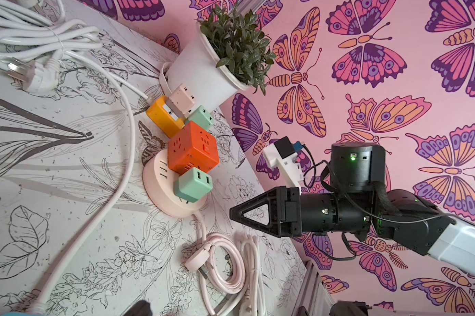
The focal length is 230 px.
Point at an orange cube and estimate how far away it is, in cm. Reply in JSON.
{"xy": [192, 145], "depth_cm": 33.9}
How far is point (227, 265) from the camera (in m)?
0.41
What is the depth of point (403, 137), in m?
0.58
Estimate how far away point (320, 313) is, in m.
0.58
